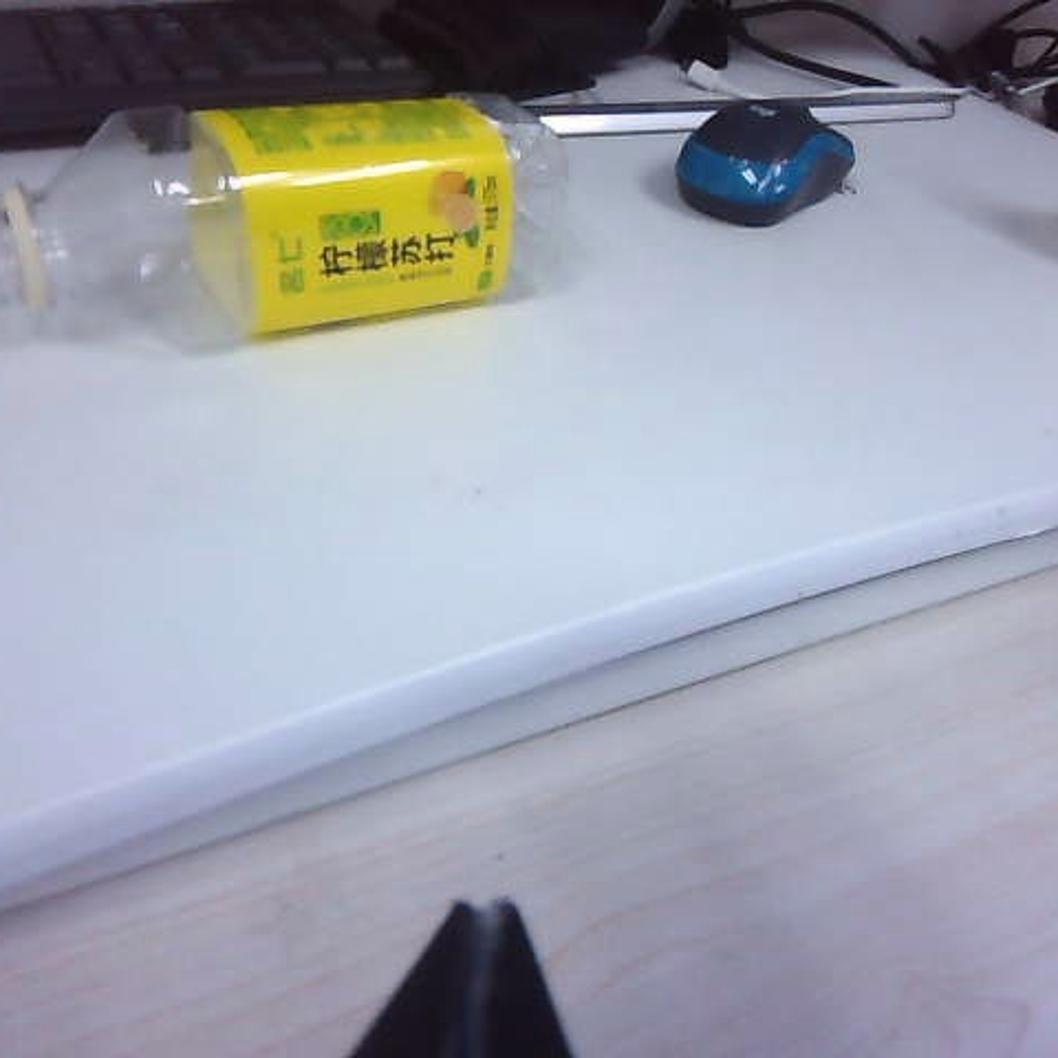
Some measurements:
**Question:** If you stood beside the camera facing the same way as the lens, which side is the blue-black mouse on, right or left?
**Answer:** right

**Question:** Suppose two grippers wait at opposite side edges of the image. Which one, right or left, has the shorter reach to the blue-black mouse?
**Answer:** right

